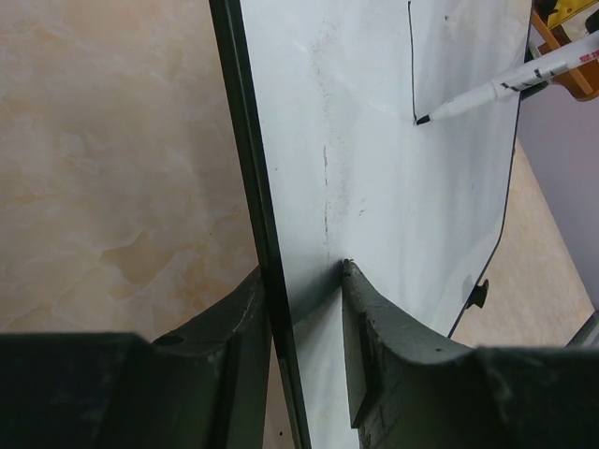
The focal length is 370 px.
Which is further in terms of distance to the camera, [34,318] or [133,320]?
[133,320]

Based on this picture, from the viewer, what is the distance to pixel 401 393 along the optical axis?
2.31 inches

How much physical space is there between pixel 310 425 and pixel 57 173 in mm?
191

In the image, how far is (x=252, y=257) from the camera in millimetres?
268

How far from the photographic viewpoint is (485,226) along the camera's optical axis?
350 millimetres

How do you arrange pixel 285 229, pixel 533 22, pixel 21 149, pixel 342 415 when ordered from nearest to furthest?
pixel 285 229 < pixel 342 415 < pixel 21 149 < pixel 533 22

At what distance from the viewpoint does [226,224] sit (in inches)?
10.36

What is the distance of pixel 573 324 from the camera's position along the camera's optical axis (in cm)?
60.0

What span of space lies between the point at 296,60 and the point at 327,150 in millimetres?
31

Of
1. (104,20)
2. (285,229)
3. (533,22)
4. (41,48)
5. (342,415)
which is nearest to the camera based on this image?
(285,229)

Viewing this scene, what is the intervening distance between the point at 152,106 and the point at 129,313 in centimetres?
14.5

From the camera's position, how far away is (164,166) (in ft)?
0.817

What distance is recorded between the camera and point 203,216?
0.255 m

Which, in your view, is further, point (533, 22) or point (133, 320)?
point (533, 22)

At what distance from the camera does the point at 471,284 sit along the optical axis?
351 mm

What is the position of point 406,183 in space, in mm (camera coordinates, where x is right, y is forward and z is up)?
(52, 186, 21)

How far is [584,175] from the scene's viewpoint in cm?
71.8

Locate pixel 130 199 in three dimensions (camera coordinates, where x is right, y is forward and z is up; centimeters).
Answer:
(-10.9, 22.7, 1.6)

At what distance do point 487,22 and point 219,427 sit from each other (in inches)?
11.97

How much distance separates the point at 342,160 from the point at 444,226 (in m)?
0.144

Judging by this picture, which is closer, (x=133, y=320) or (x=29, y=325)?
(x=29, y=325)

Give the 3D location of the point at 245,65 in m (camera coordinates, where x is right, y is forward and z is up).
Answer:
(-0.014, 0.089, 0.039)
